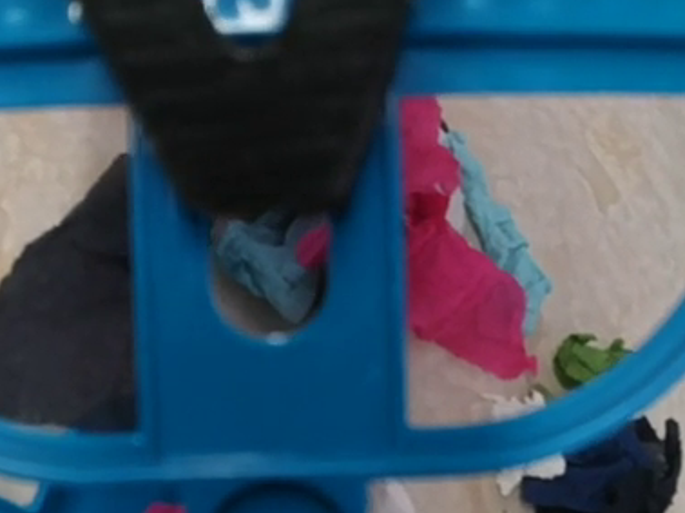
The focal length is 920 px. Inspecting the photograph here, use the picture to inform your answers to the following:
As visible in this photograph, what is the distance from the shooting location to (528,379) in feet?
1.321

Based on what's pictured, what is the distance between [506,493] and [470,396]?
43mm

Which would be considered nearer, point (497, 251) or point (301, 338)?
point (301, 338)

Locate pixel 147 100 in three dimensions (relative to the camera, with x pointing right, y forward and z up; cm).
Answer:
(-1.6, 7.6, 1.3)

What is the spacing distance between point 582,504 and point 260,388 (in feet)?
1.025

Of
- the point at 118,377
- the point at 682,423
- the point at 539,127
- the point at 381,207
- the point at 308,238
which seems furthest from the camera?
the point at 539,127

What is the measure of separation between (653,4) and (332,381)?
0.045 m

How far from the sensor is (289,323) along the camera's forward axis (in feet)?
1.128

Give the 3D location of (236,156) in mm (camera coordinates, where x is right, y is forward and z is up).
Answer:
(-9, 80, 9)

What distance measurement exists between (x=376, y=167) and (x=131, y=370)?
0.206 m

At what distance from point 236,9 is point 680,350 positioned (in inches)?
2.03

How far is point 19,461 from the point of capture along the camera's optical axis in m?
0.081

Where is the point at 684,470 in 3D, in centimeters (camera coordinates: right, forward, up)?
(17.1, 44.2, -10.5)

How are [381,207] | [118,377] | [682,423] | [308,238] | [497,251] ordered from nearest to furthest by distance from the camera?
1. [381,207]
2. [118,377]
3. [308,238]
4. [497,251]
5. [682,423]

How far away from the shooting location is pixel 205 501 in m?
0.084

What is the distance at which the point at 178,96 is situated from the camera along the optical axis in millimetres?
76

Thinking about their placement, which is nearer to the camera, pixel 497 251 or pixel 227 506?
pixel 227 506

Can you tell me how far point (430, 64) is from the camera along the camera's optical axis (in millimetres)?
83

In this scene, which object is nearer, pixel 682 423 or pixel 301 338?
pixel 301 338

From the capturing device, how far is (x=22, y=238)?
0.296 metres

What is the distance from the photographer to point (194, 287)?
0.082 m

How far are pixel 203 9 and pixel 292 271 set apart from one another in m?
0.262

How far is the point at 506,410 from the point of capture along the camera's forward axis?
1.241ft
